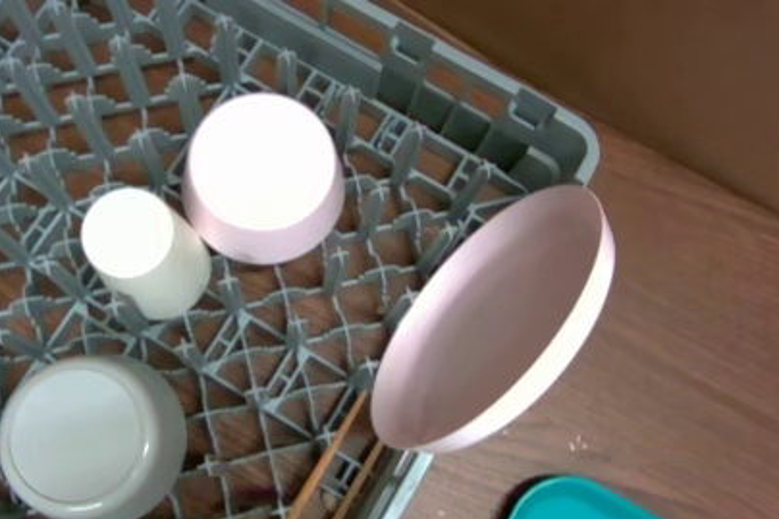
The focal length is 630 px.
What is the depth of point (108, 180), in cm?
50.0
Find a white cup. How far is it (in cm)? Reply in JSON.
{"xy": [95, 425], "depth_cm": 37.7}
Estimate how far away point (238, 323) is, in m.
0.471
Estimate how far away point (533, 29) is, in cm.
49.1
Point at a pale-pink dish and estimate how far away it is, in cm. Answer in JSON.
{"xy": [492, 330], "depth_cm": 39.1}
